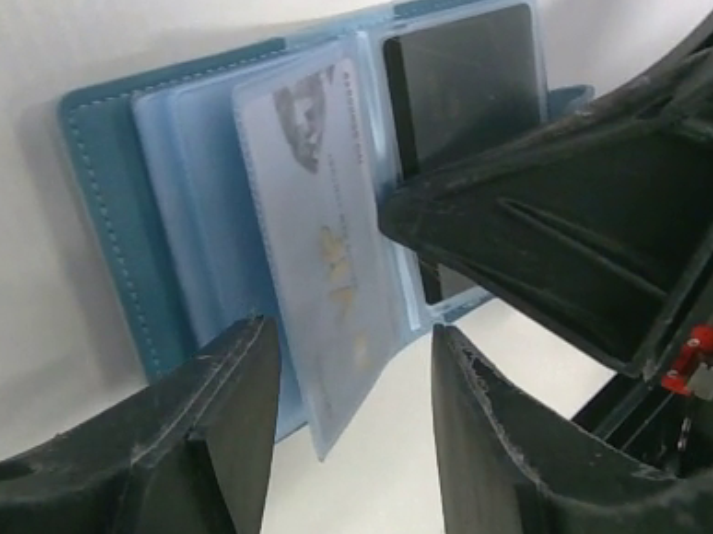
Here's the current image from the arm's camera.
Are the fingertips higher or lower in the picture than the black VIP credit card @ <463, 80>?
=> Lower
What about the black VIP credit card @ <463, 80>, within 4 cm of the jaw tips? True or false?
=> False
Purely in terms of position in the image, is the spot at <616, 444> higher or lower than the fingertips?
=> Lower
